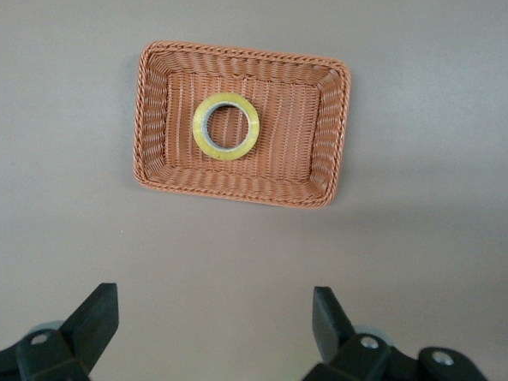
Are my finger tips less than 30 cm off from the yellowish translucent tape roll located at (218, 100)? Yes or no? No.
